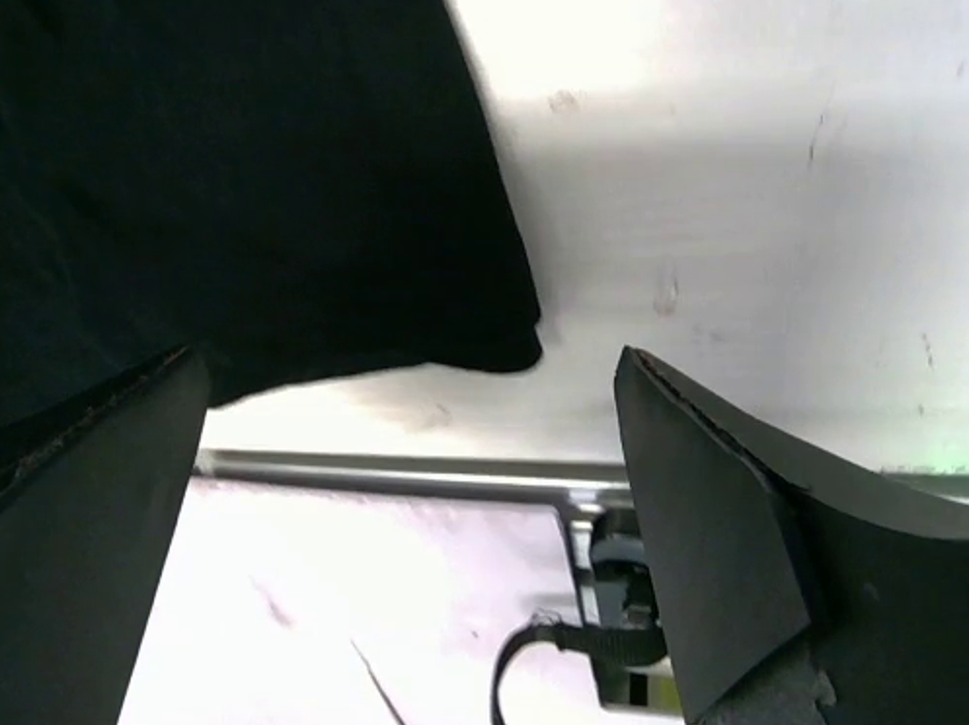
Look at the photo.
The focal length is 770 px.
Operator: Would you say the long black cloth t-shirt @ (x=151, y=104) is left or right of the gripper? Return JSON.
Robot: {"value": "left"}
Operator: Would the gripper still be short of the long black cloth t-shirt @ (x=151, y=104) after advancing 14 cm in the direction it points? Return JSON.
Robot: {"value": false}
